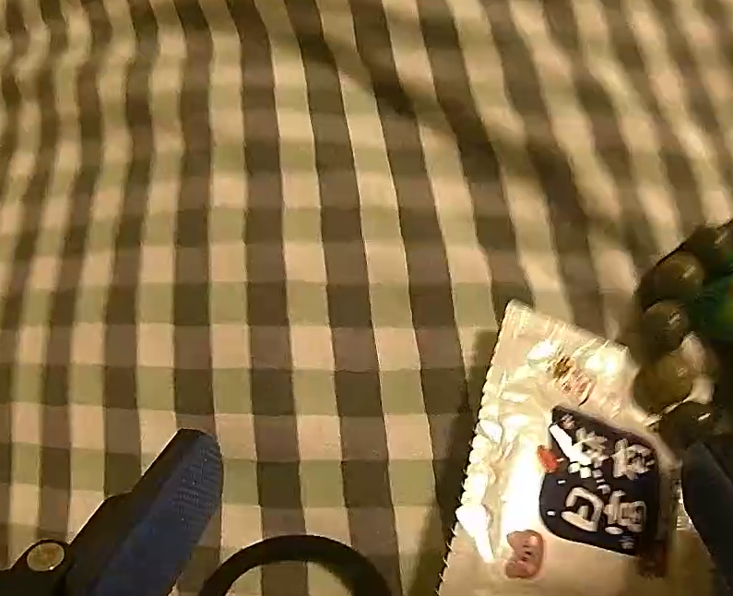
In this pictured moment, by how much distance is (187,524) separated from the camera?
91 millimetres

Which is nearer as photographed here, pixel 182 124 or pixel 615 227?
pixel 615 227

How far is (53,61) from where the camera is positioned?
0.157 meters

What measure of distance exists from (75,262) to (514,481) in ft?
0.383

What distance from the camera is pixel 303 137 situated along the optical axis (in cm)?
14.0

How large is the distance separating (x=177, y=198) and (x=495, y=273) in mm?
80

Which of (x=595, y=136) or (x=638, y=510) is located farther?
(x=595, y=136)

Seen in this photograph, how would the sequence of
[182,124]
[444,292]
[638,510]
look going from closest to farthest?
[638,510], [444,292], [182,124]

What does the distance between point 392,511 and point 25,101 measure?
0.167m

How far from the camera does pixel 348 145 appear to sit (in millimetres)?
139

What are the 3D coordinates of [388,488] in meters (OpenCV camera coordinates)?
(0.004, 0.038, 0.108)

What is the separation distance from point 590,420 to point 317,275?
67mm

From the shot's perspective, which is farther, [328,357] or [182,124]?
[182,124]

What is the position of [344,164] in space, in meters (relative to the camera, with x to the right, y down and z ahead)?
(-0.006, -0.032, 0.137)

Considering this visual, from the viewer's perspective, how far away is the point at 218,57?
0.150 m

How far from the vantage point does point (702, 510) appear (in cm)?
8.5

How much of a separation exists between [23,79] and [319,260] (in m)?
0.128

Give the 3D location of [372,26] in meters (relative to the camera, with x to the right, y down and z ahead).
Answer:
(0.000, -0.073, 0.142)

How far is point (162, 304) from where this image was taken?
0.415 ft

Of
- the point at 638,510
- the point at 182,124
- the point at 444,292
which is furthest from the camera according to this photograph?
the point at 182,124

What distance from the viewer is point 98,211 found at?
0.457 ft

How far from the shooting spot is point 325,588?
100 mm

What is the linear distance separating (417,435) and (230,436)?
38mm
